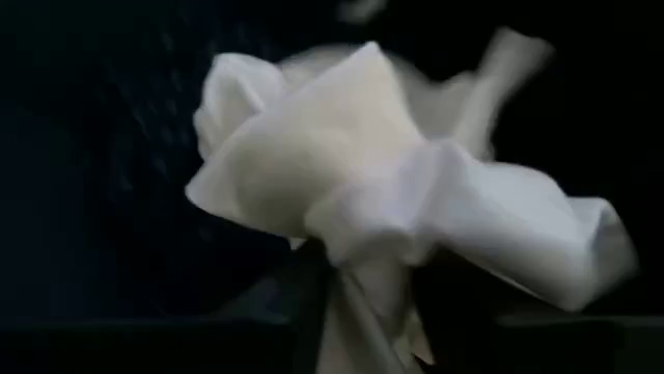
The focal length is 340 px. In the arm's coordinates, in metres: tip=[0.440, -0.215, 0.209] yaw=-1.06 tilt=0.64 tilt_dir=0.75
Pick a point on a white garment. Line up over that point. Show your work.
White garment: at (344, 144)
Where the gripper would land: (367, 245)
Error right in the picture ~ -0.005 m
Error up in the picture ~ 0.028 m
Picture right, in the arm's axes = (cos(yaw), sin(yaw)) = (cos(-1.06), sin(-1.06)) = (0.489, -0.872)
Picture up, in the arm's axes = (-sin(yaw), cos(yaw)) = (0.872, 0.489)
Move = error right * picture right + error up * picture up = -0.005 * (0.489, -0.872) + 0.028 * (0.872, 0.489) = (0.022, 0.018) m
New position = tip + move = (0.440, -0.215) + (0.022, 0.018) = (0.462, -0.197) m
Length of the move = sqrt(0.022**2 + 0.018**2) = 0.028 m
Lined up already (within 0.02 m)? 0.028 >= 0.02, so no
